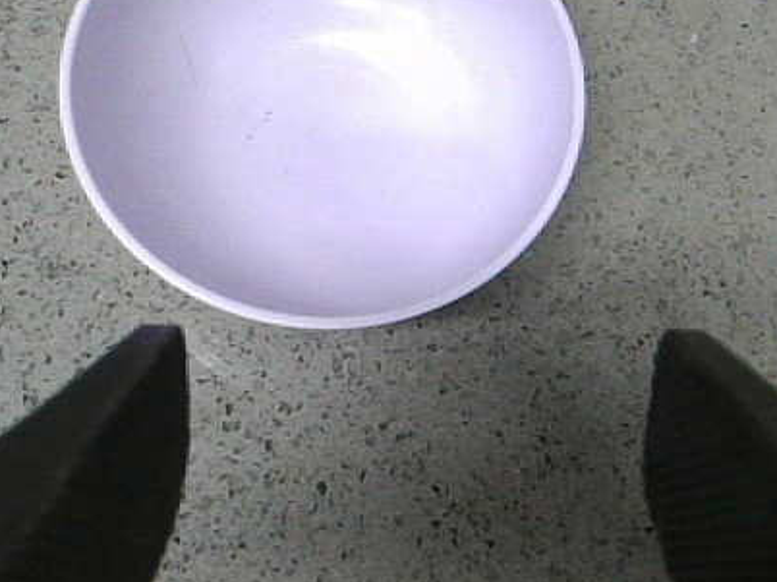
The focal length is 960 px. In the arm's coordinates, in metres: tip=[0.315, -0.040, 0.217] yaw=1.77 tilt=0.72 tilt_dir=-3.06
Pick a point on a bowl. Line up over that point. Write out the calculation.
Bowl: pixel (321, 64)
Where the gripper would land: (354, 458)
Error right in the picture ≈ -0.015 m
Error up in the picture ≈ 0.115 m
Picture right, in the arm's axes = (cos(yaw), sin(yaw)) = (cos(1.77), sin(1.77)) = (-0.198, 0.980)
Picture up, in the arm's axes = (-sin(yaw), cos(yaw)) = (-0.980, -0.198)
Move = error right · picture right + error up · picture up = -0.015 · (-0.198, 0.980) + 0.115 · (-0.980, -0.198) = (-0.110, -0.037) m
Target = tip + move = (0.315, -0.040) + (-0.110, -0.037) = (0.205, -0.077) m
Length of the move = √((-0.110)² + (-0.037)²) = 0.116 m
Lined up before moving (within 0.02 m)? 0.116 ≥ 0.02, so no
